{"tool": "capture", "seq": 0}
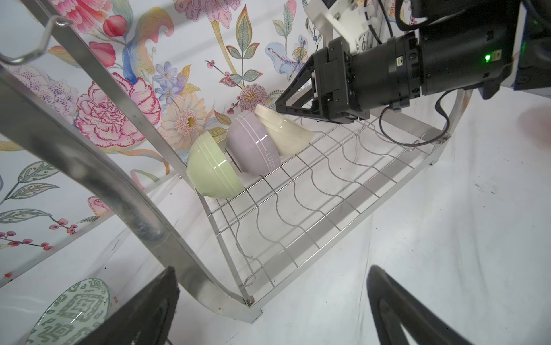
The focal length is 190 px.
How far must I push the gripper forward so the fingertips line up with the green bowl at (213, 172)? 19.5 cm
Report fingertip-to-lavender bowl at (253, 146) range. 22.7 cm
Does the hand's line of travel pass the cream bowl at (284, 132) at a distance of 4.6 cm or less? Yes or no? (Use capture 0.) yes
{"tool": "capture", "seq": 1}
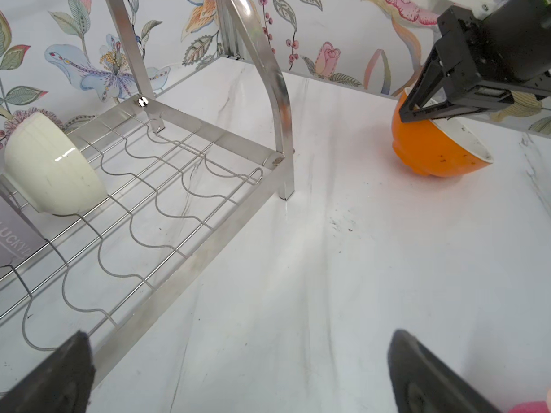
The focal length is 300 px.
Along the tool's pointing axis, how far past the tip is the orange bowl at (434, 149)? 23.5 cm
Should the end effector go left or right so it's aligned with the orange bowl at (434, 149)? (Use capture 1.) right
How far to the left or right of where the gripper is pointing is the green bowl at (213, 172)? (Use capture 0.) 8.6 cm to the left
